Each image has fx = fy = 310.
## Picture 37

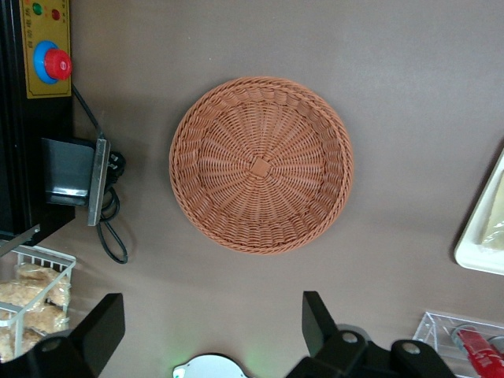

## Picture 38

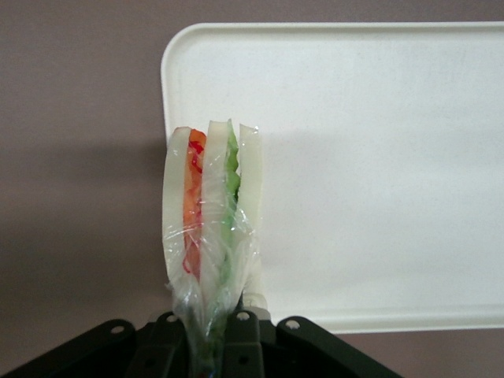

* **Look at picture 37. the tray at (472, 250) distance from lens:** 57 centimeters
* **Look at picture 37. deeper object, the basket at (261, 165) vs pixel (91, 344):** the basket at (261, 165)
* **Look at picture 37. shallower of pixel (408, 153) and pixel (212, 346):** pixel (408, 153)
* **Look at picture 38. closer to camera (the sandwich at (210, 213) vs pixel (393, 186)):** the sandwich at (210, 213)
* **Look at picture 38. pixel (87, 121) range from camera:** 25 centimeters
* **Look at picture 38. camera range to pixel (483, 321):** 30 centimeters
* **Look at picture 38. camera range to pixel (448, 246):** 28 centimeters
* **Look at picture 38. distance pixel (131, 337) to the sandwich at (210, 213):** 6 centimeters
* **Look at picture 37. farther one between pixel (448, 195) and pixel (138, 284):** pixel (138, 284)
